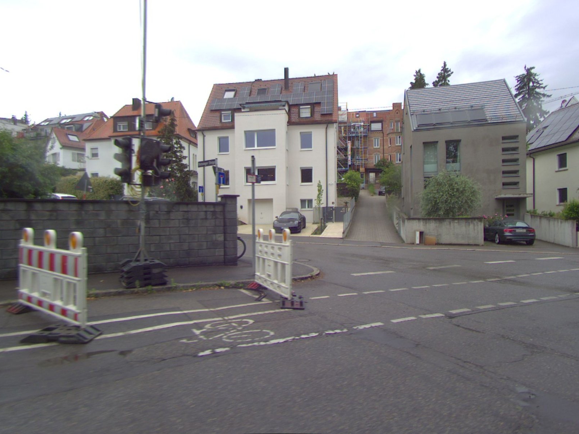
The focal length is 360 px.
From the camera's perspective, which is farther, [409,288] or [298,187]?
[298,187]

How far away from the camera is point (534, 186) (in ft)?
116

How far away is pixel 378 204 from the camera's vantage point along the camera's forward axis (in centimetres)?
4196

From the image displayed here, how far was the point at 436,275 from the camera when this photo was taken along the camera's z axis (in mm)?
9597

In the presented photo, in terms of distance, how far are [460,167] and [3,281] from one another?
28.2 metres

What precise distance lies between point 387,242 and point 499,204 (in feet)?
43.5

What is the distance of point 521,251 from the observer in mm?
15572

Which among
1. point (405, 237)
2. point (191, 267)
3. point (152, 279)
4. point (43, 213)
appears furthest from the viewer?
point (405, 237)

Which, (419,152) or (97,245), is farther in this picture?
(419,152)

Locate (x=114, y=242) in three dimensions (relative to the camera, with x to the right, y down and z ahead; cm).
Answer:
(-427, 60, 865)

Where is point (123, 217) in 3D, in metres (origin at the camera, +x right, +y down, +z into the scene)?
(-4.10, 0.01, 8.76)

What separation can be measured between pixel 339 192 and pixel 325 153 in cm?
1280

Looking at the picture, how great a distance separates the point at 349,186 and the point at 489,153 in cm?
1801

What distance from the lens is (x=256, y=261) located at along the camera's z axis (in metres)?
8.02

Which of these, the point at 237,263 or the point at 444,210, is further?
the point at 444,210

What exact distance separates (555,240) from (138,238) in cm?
2297

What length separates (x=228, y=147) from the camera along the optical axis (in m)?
32.8

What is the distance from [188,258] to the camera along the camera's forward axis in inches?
380

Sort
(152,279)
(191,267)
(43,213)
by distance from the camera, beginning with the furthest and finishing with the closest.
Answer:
(191,267), (43,213), (152,279)

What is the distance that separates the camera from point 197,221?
32.0 feet

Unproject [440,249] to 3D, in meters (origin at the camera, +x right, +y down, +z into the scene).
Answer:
(6.70, 1.38, 15.89)

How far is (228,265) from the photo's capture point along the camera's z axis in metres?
9.74

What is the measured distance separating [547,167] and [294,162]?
2392 centimetres
